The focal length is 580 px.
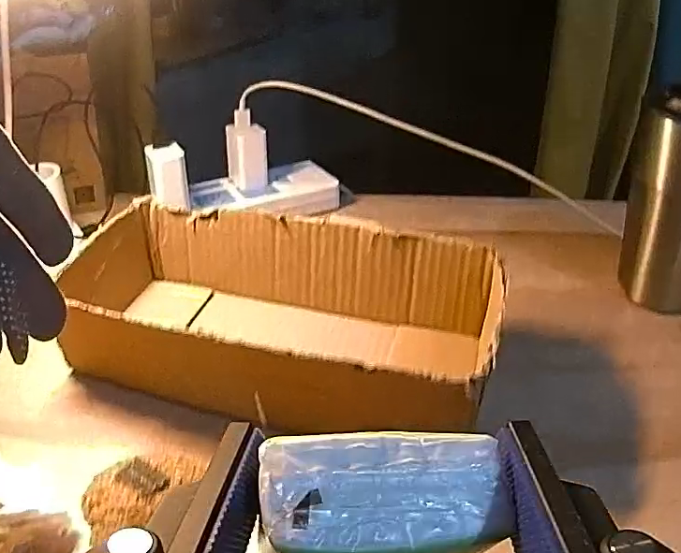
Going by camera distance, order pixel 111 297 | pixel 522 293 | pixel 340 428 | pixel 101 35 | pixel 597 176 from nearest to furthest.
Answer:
pixel 340 428
pixel 111 297
pixel 522 293
pixel 101 35
pixel 597 176

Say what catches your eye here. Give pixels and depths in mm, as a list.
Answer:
- power strip (266, 193): 528 mm
- steel tumbler (677, 203): 351 mm
- plastic-wrapped tissue pack (377, 496): 97 mm

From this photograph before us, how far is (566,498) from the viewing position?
3.45 inches

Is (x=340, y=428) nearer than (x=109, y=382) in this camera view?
Yes

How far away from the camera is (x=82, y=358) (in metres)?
0.338

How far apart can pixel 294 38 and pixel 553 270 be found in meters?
0.578

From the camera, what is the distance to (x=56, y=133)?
496mm

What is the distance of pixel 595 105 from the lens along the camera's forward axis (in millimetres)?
892

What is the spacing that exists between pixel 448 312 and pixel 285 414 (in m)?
0.135

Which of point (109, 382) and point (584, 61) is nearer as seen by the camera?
point (109, 382)

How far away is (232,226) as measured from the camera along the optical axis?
0.399 meters

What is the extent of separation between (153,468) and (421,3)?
0.838 m

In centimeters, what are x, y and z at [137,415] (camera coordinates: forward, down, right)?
(32.4, 8.3, -12.3)

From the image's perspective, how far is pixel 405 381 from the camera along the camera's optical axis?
0.840ft

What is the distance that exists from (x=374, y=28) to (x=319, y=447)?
0.872 meters

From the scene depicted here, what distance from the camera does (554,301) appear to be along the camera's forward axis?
41.8cm

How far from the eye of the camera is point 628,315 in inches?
15.74

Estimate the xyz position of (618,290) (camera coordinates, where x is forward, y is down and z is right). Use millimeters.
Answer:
(430, 11, 225)
